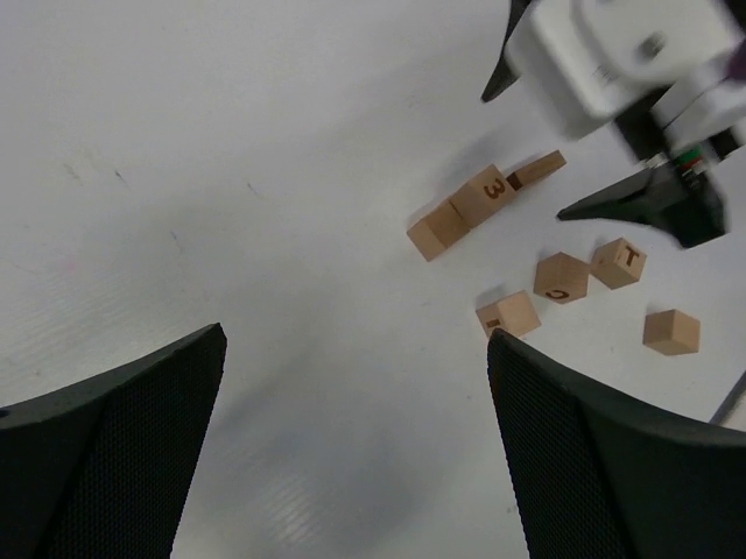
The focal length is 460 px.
Between the plain wood cube at (671, 331) and the plain wood block at (514, 315), which would max() with key set to pixel x return, the plain wood block at (514, 315) or the plain wood cube at (671, 331)?
[A] the plain wood cube
[B] the plain wood block
[A]
From the camera's view, does the plain wood block at (514, 315) add to the count of things on the gripper's left side?
[A] yes
[B] no
[B]
